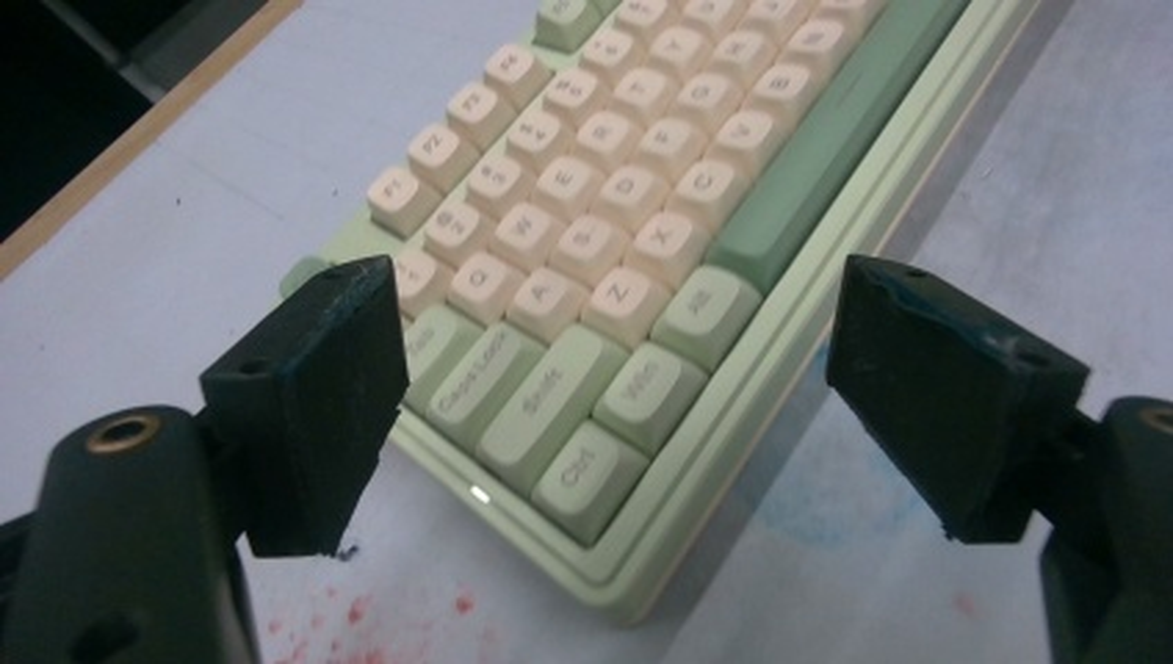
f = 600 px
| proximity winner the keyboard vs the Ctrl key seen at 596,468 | the Ctrl key |
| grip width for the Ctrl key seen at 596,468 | 0.017 m |
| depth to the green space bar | 0.143 m |
